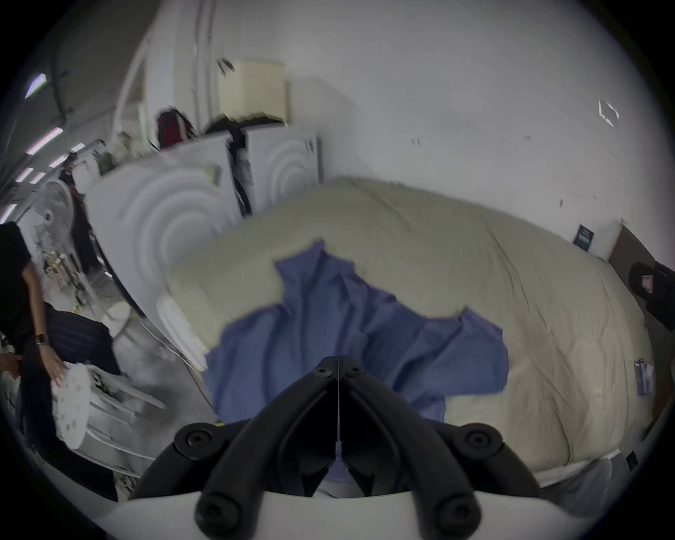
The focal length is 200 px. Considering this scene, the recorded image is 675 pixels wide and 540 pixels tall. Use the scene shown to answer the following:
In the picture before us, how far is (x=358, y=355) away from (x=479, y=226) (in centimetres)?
59.6

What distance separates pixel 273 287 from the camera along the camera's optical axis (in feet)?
1.11

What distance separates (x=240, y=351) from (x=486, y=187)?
1306 millimetres

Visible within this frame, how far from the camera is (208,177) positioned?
603mm

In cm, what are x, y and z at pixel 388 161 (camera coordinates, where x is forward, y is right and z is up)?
(107.5, 30.9, 66.6)

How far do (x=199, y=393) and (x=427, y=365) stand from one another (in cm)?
126.1

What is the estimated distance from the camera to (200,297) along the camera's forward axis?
31.2 cm

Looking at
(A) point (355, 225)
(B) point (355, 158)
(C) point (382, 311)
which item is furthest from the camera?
(B) point (355, 158)

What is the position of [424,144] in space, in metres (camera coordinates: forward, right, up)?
(0.913, 0.491, 0.711)

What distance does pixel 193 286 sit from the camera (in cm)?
32.7

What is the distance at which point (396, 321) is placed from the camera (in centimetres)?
28.6

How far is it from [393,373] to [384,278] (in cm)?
18.5

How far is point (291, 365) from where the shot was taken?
0.761ft

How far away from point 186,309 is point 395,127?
1.25 m

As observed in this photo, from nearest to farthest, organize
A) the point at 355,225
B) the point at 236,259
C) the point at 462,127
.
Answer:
the point at 236,259 < the point at 355,225 < the point at 462,127

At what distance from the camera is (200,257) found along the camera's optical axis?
0.40 m

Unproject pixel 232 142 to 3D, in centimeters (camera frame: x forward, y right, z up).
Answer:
(63.5, -43.2, 52.5)

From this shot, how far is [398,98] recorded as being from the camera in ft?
2.65

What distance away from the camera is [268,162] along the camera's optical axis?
84.6cm

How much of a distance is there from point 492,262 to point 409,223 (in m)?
0.25

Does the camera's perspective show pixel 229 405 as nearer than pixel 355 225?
Yes

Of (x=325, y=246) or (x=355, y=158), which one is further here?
(x=355, y=158)
